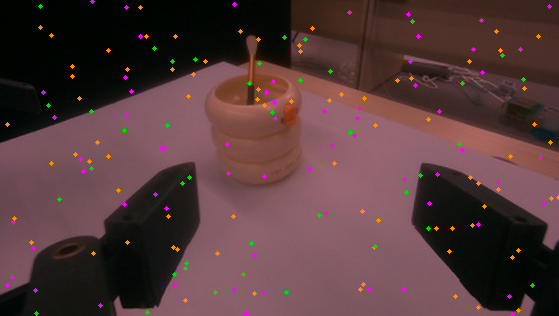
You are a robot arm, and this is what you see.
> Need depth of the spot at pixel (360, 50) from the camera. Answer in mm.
approx. 1735 mm
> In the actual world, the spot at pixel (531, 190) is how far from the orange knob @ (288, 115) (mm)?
approx. 276 mm
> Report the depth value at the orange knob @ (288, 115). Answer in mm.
approx. 278 mm
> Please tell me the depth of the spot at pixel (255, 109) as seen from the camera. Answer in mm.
approx. 270 mm
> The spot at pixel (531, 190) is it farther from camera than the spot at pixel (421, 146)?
no
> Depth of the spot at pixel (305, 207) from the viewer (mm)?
approx. 301 mm
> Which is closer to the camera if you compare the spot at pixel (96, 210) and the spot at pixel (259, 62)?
the spot at pixel (96, 210)
